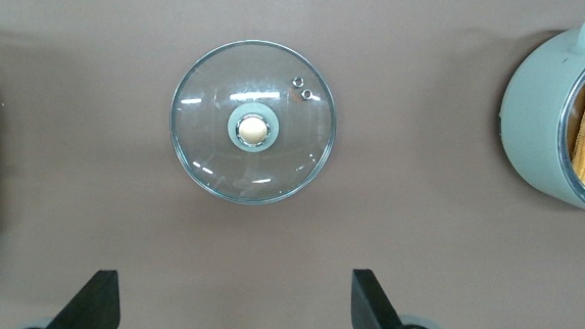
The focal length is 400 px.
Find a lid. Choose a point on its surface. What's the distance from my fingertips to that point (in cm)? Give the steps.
Where the fingertips would meet: at (236, 278), depth ≈ 16.4 cm
Lid: at (252, 119), depth ≈ 51.6 cm
Ahead = object depth - fingertip depth = 51.6 - 16.4 = 35.2 cm
Right of the fingertips ≈ -0.1 cm
Down from the fingertips ≈ -7.5 cm
Distance = √(ahead² + right² + down²) = √(35.2² + (-0.1)² + (-7.5)²) = 36.0 cm
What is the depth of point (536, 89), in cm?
49.8
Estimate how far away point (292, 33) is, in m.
0.556
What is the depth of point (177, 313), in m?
0.628
